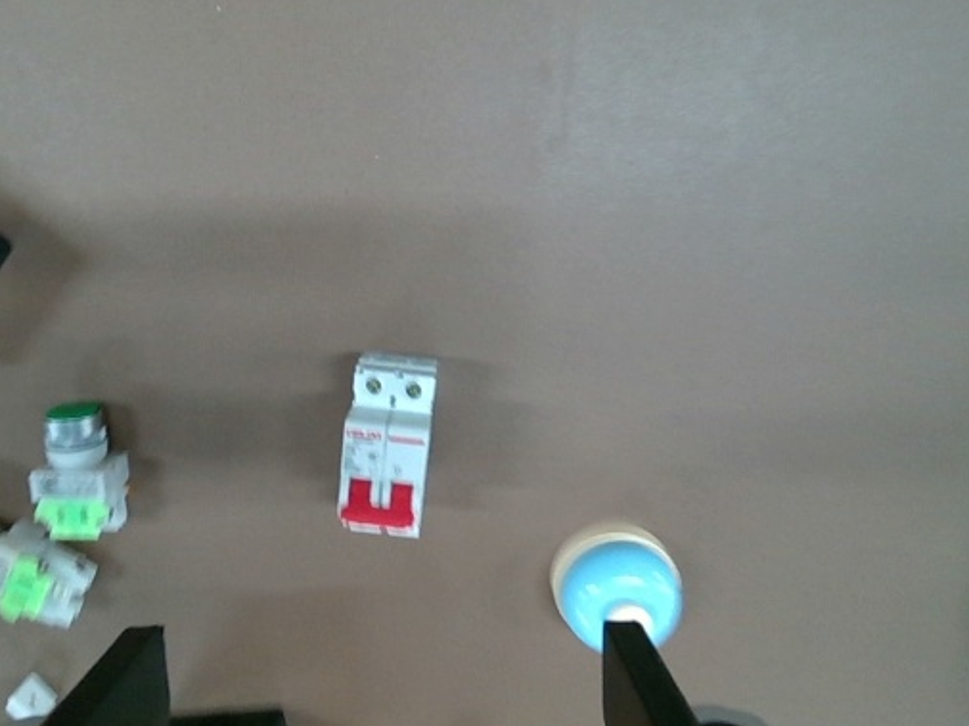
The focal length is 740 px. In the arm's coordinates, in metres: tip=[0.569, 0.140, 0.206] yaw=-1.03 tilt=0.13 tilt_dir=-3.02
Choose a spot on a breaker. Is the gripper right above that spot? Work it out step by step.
Breaker: at (389, 445)
Where the gripper would land: (424, 418)
Offset right in the picture ≈ -0.014 m
Offset up in the picture ≈ -0.008 m
Picture right, in the arm's axes = (cos(yaw), sin(yaw)) = (cos(-1.03), sin(-1.03)) = (0.515, -0.857)
Picture up, in the arm's axes = (-sin(yaw), cos(yaw)) = (0.857, 0.515)
Move = offset right × picture right + offset up × picture up = -0.014 × (0.515, -0.857) + (-0.008) × (0.857, 0.515) = (-0.014, 0.008) m
Target = tip + move = (0.569, 0.140) + (-0.014, 0.008) = (0.555, 0.148) m
Length of the move = √((-0.014)² + 0.008²) = 0.016 m
Lined up (within 0.02 m)? 0.016 < 0.02, so yes
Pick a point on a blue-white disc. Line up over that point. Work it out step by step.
Blue-white disc: at (617, 590)
Where the gripper would land: (424, 418)
Offset right in the picture ≈ 0.091 m
Offset up in the picture ≈ -0.095 m
Picture right, in the arm's axes = (cos(yaw), sin(yaw)) = (cos(-1.03), sin(-1.03)) = (0.515, -0.857)
Picture up, in the arm's axes = (-sin(yaw), cos(yaw)) = (0.857, 0.515)
Move = offset right × picture right + offset up × picture up = 0.091 × (0.515, -0.857) + (-0.095) × (0.857, 0.515) = (-0.035, -0.127) m
Target = tip + move = (0.569, 0.140) + (-0.035, -0.127) = (0.534, 0.013) m
Length of the move = √((-0.035)² + (-0.127)²) = 0.132 m
Already lined up (within 0.02 m)? 0.132 ≥ 0.02, so no
